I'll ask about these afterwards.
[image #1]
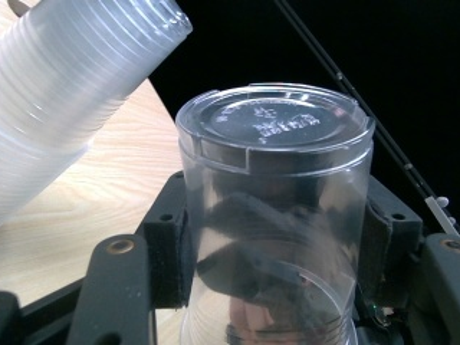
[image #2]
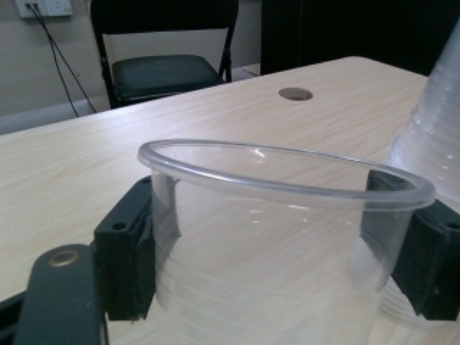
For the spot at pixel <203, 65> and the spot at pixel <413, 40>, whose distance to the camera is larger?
the spot at pixel <203, 65>

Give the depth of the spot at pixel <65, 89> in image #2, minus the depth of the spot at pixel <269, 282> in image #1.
123.4 cm

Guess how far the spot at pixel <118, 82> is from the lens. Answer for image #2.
109.7 cm

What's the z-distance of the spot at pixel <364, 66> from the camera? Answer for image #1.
109.7 cm

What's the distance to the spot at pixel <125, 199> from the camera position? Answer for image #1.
34.7 cm

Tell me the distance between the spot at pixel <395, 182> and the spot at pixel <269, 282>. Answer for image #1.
111.8 cm

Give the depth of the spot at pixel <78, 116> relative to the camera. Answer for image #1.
15.9 cm

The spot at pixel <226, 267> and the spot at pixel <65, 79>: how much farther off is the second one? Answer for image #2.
122.9 cm

